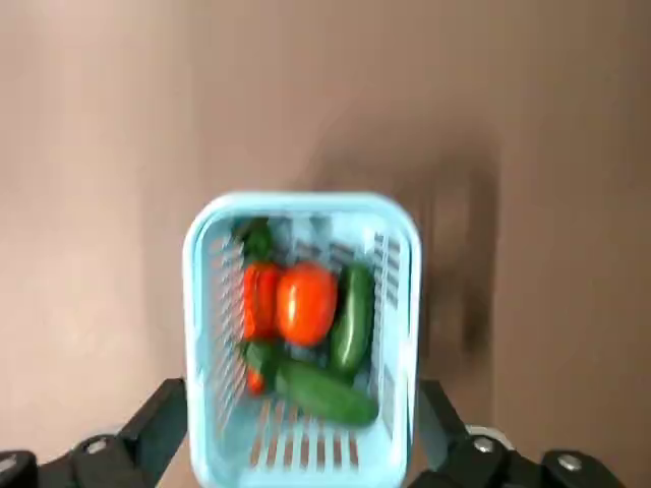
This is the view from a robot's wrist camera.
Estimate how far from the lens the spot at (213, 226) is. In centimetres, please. about 33.7 cm
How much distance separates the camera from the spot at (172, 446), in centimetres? about 12.4 cm
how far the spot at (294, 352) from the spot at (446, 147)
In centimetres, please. about 31.0 cm
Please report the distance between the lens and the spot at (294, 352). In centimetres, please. about 49.2 cm
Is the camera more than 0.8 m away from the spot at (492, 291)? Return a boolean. false
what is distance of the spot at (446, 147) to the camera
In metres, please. about 0.467 m
